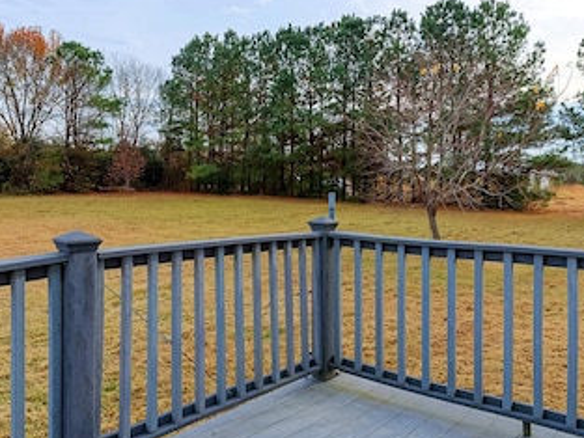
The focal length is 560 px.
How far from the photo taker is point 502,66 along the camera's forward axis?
1487cm

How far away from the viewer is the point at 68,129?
23.8 metres

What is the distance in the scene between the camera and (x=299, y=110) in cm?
2263

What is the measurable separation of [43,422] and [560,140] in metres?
16.9

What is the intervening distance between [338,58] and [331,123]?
101 inches

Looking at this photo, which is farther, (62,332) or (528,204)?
(528,204)

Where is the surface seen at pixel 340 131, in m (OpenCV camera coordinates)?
(1.88, -3.53, 22.02)

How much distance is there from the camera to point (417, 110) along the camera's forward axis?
985cm

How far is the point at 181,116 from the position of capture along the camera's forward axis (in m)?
25.5

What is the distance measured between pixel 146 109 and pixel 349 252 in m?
19.3

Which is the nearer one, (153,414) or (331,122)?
(153,414)

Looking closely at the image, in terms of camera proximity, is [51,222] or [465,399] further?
[51,222]

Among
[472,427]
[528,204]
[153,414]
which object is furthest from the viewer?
[528,204]

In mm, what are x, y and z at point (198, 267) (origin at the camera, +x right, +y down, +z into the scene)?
(-421, 210, 2474)

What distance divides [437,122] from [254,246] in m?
7.64

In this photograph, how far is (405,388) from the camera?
2908 millimetres

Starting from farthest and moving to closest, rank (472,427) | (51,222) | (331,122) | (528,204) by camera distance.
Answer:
(331,122), (528,204), (51,222), (472,427)

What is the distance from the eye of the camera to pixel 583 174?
17.5 metres

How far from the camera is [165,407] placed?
3544 millimetres

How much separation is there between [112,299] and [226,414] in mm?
3366

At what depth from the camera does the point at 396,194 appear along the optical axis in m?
11.1

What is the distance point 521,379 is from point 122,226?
34.0 feet

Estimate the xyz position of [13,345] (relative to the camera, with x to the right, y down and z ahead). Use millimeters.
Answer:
(-921, 416, 1812)
